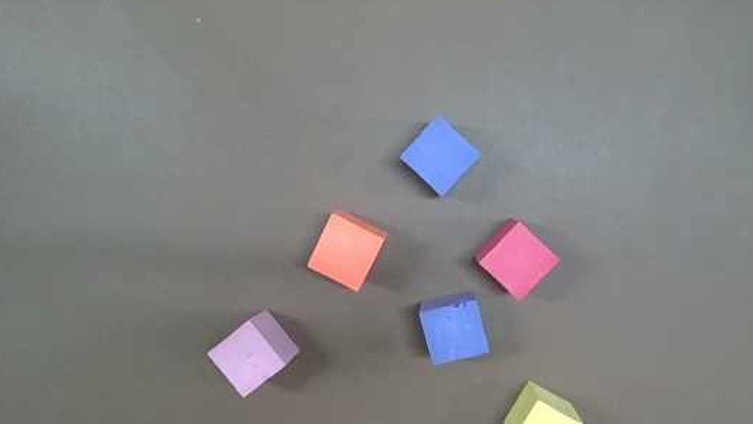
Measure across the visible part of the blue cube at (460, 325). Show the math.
Real size: about 6.1 cm
Edge pixels: (425, 334), (482, 321)
Apparent size = sqrt((482 - 425)^2 + (334 - 321)^2) = 58 px
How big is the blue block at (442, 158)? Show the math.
Real size: about 5.8 cm
Edge pixels: (418, 136), (461, 175)
Apparent size = sqrt((461 - 418)^2 + (175 - 136)^2) = 58 px
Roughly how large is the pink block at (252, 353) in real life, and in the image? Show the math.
Real size: about 7.5 cm
Edge pixels: (226, 375), (283, 330)
Apparent size = sqrt((283 - 226)^2 + (375 - 330)^2) = 73 px
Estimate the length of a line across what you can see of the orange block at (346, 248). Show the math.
Real size: about 5.8 cm
Edge pixels: (321, 236), (372, 262)
Apparent size = sqrt((372 - 321)^2 + (262 - 236)^2) = 57 px
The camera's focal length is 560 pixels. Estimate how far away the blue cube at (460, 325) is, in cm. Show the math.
Distance = focal length * real size / apparent size = 560 * 6.1 / 58 = 58.9 cm
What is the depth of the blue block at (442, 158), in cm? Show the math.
Distance = focal length * real size / apparent size = 560 * 5.8 / 58 = 56.0 cm
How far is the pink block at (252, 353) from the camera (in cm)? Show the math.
Distance = focal length * real size / apparent size = 560 * 7.5 / 73 = 57.5 cm
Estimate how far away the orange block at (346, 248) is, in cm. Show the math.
Distance = focal length * real size / apparent size = 560 * 5.8 / 57 = 57.0 cm
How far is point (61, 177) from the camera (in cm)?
62.5
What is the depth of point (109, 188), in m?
0.626
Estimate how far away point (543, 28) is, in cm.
60.3
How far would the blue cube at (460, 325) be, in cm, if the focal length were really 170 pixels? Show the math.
Distance = focal length * real size / apparent size = 170 * 6.1 / 58 = 17.9 cm
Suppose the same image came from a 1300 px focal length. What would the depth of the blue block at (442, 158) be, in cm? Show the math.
Distance = focal length * real size / apparent size = 1300 * 5.8 / 58 = 130.0 cm
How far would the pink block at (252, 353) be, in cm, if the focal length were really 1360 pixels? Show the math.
Distance = focal length * real size / apparent size = 1360 * 7.5 / 73 = 139.7 cm
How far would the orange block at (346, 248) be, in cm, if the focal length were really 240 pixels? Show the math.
Distance = focal length * real size / apparent size = 240 * 5.8 / 57 = 24.4 cm
